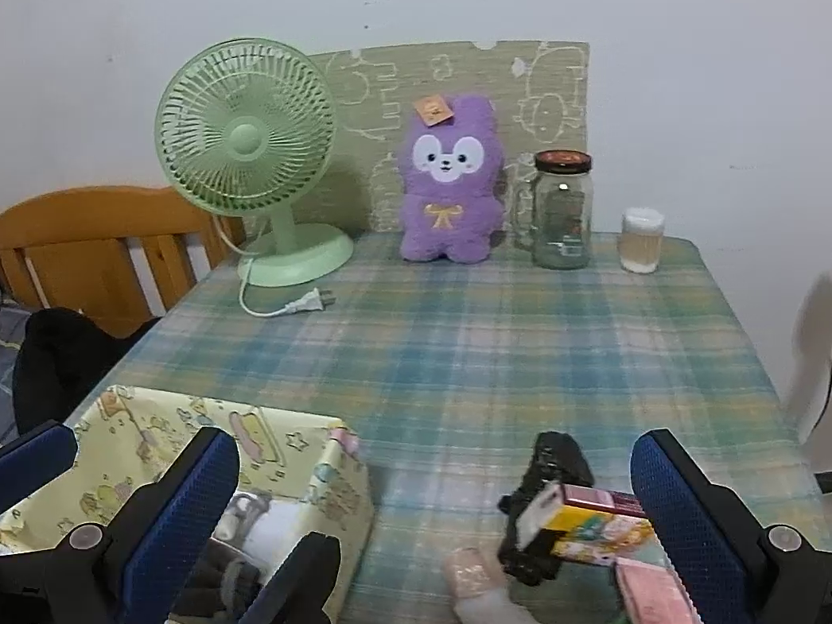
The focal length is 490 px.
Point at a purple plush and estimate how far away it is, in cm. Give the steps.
Location: (448, 163)
Edge pixels: (402, 178), (497, 178)
Span in pixels = 497 − 402 = 95 px
True span ≈ 12.5 cm
Distance from the camera = focal length × true span / span in pixels = 490 × 12.5 / 95 = 64.5 cm
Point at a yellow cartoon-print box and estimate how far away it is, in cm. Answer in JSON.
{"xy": [298, 457], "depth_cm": 28.8}
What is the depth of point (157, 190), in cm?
76.0
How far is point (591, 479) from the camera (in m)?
0.309
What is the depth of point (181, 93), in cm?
46.1
